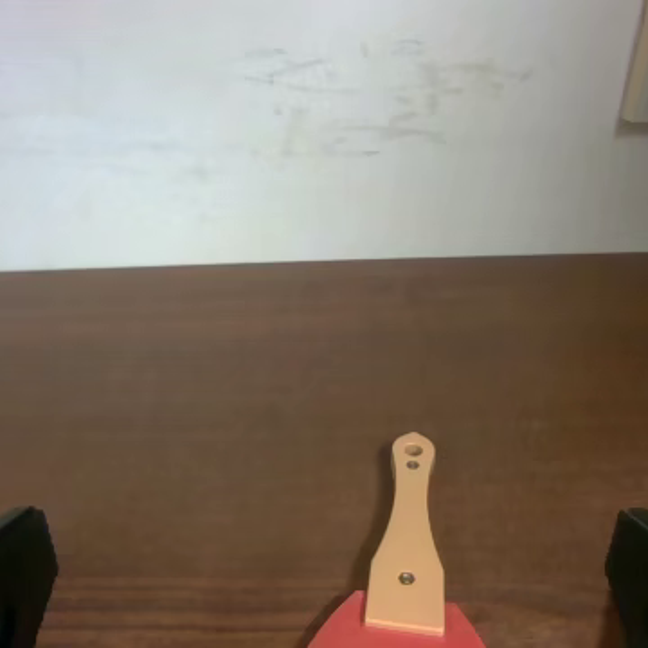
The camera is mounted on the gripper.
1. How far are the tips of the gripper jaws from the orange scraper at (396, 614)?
It's 18.5 centimeters.
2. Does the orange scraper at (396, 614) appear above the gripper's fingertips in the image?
No.
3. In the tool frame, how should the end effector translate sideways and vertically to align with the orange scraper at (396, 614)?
It's 3.0 centimeters to the right and 14.9 centimeters down.
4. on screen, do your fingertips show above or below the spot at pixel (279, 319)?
In the image, the fingertips are below the spot at pixel (279, 319).
